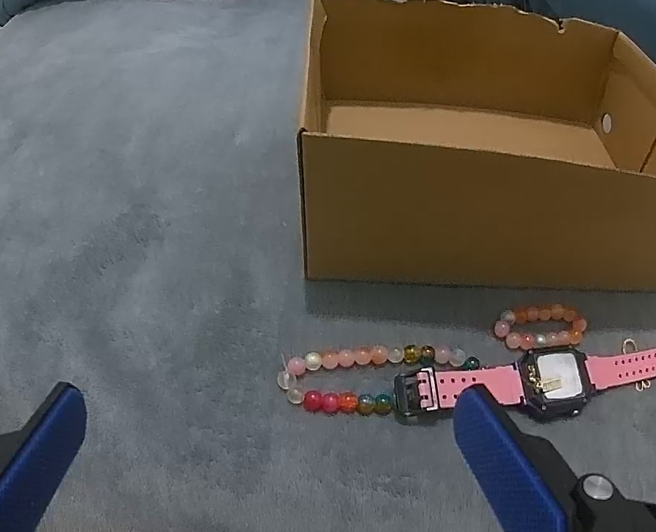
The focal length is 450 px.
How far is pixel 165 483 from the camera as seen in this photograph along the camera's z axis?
0.215 metres

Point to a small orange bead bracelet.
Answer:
(543, 327)

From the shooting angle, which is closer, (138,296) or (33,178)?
(138,296)

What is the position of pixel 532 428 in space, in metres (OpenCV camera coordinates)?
(0.121, 0.092, 0.232)

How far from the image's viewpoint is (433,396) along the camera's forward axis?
0.766 ft

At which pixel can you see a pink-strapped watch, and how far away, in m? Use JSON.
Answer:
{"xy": [550, 379], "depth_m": 0.238}

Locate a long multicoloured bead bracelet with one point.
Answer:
[352, 379]

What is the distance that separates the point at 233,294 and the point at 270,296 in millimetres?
24

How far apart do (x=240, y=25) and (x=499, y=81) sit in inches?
14.40

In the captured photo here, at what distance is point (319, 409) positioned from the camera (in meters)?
0.243

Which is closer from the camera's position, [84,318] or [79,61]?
[84,318]

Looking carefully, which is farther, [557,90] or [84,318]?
[557,90]

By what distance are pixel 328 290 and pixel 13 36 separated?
30.96 inches

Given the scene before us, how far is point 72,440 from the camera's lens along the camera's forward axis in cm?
9.0

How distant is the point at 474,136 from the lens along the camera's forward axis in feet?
1.254

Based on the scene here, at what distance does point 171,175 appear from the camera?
363mm

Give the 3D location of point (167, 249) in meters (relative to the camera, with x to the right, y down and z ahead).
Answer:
(-0.114, -0.012, 0.312)

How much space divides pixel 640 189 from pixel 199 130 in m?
0.362

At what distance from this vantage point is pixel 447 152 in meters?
0.200

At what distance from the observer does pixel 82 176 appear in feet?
1.197
